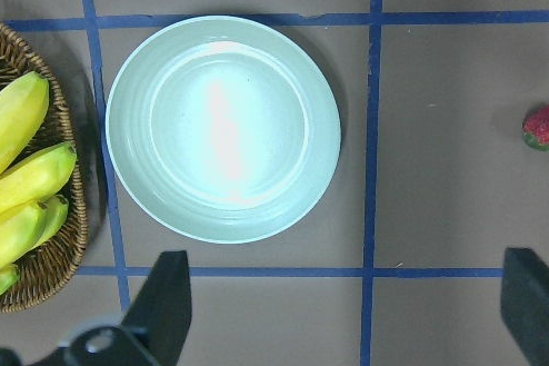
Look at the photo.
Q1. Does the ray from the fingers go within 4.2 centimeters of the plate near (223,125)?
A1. No

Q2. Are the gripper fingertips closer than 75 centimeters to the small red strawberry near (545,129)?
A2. Yes

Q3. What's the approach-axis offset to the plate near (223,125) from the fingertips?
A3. About 0.292 meters.

